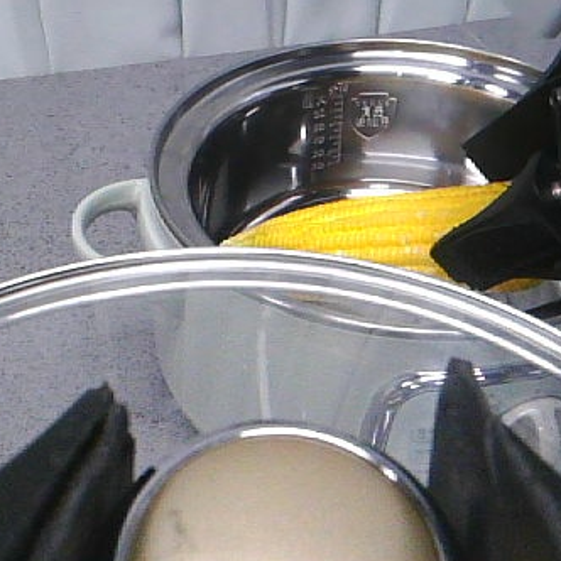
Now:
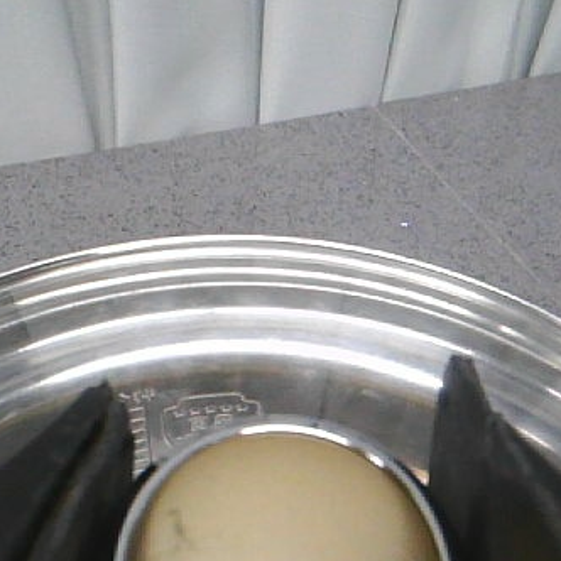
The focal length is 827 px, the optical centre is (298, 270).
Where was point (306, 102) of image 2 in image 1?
[412, 17]
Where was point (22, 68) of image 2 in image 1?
out of view
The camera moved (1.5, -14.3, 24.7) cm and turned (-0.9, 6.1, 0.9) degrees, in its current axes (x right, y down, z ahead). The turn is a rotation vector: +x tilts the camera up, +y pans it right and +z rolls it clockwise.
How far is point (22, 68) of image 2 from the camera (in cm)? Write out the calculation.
Same point in image 1: out of view, so can't triangulate
Depth by eye: about 45.1 cm
